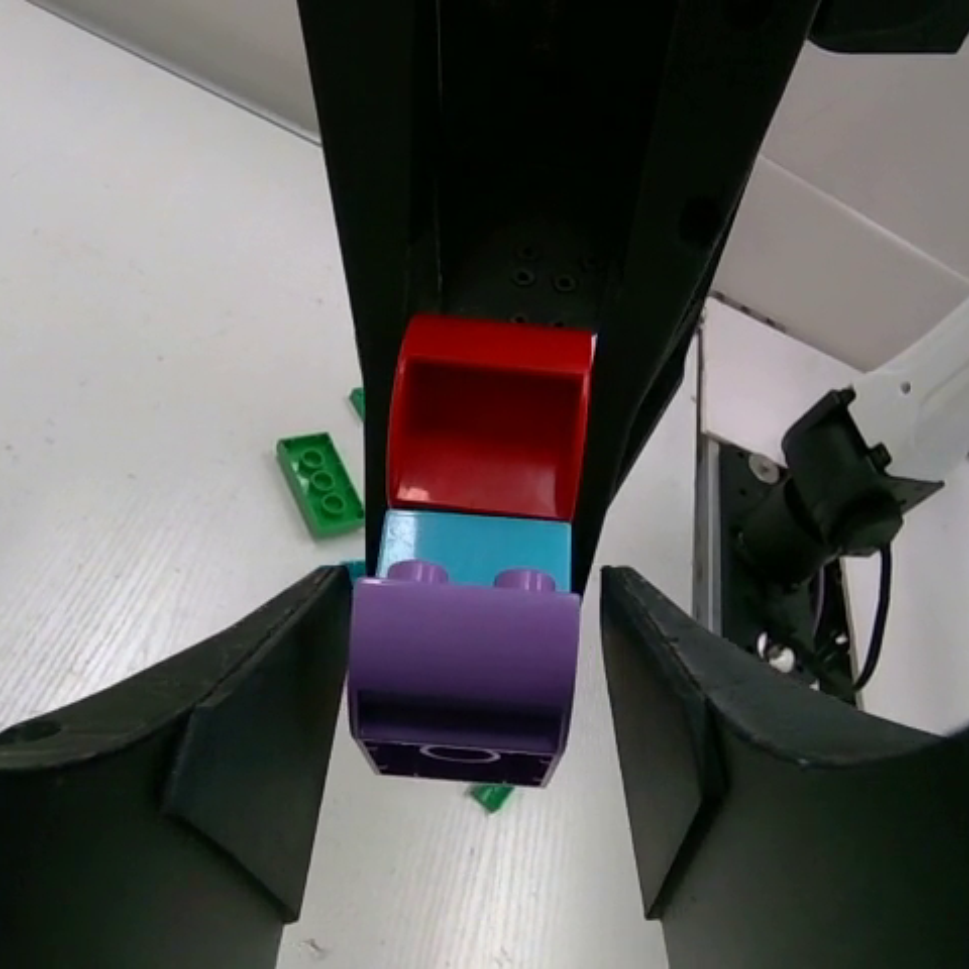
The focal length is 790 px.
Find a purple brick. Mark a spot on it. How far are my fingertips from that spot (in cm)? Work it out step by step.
Where the fingertips would meet: at (469, 582), depth ~ 14.9 cm
Purple brick: at (461, 685), depth ~ 11.3 cm
Forward = object depth - fingertip depth = 11.3 - 14.9 = -3.6 cm
Right of the fingertips ~ 0.0 cm
Down from the fingertips ~ 1.1 cm
Distance = sqrt(forward**2 + right**2 + down**2) = sqrt((-3.6)**2 + 0.0**2 + 1.1**2) = 3.8 cm
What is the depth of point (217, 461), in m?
0.446
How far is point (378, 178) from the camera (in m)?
0.136
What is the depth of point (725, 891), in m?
0.070
